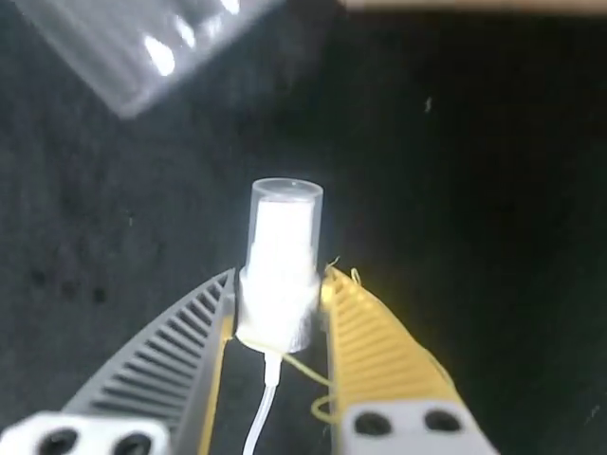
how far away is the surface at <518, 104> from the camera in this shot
10.6 cm
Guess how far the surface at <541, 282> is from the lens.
13.0 cm
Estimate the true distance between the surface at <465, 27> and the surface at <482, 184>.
4.0 cm
